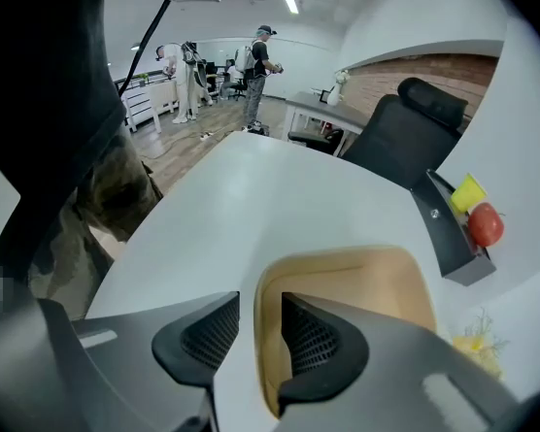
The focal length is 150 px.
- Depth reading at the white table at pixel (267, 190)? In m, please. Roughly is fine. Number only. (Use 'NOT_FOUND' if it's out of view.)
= 0.20
